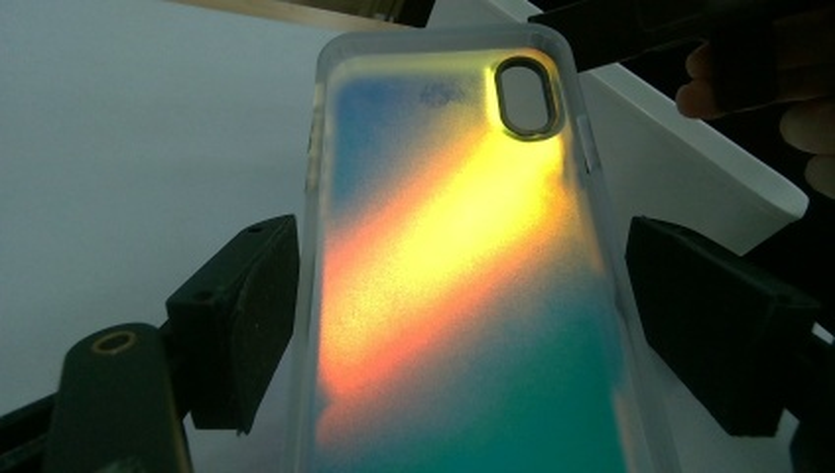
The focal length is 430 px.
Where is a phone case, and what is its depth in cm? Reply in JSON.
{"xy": [465, 334], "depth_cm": 7.8}
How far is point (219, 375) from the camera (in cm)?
6.8
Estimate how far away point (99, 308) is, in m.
0.134
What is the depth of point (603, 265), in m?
0.082
